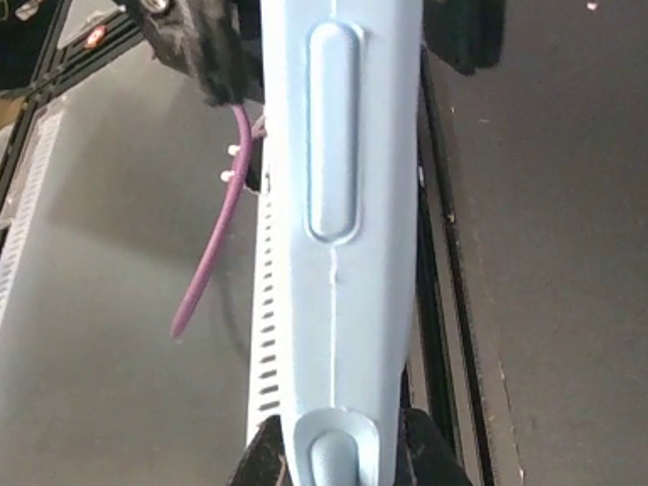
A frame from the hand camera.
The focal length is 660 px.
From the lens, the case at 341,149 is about 5.3cm away.
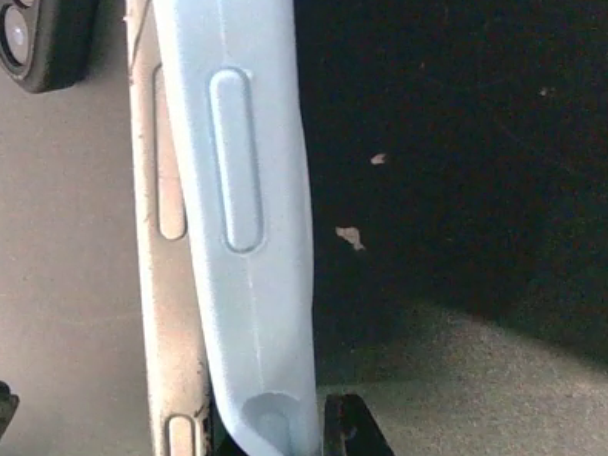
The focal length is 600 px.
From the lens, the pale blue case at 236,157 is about 5.6cm away.
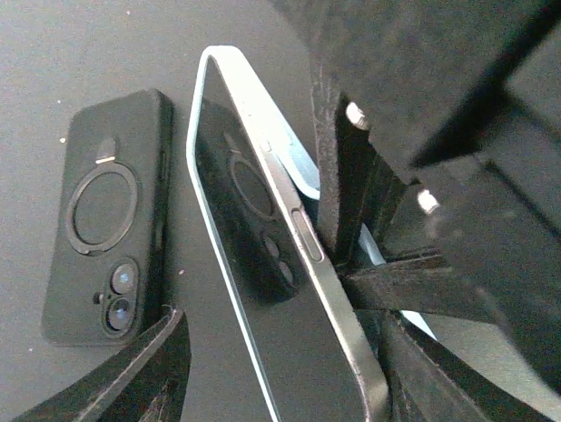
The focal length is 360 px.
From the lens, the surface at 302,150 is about 12.0cm away.
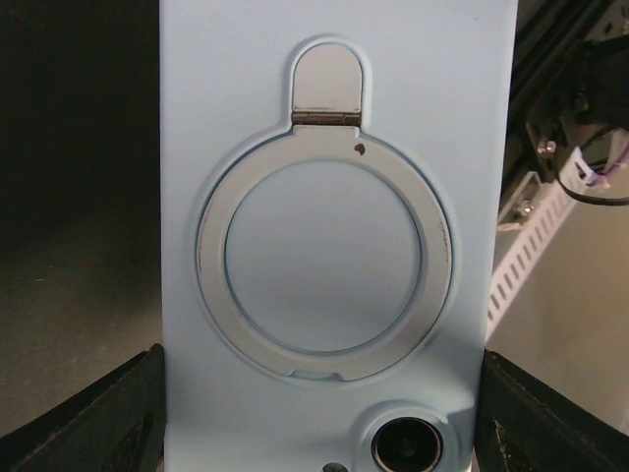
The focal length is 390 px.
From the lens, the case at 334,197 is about 8.3cm away.
